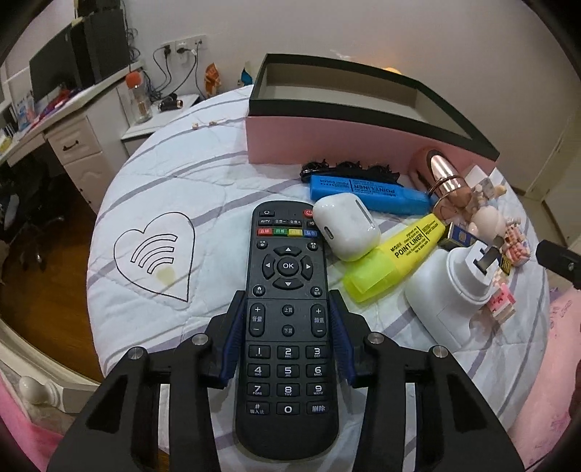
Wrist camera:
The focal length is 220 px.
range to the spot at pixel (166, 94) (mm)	910
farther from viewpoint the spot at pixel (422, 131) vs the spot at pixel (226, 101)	spot at pixel (226, 101)
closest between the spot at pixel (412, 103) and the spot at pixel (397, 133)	spot at pixel (397, 133)
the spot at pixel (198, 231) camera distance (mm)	140
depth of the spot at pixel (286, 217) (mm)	137
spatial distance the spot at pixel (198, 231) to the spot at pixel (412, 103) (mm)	419
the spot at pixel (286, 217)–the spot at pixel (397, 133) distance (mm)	122
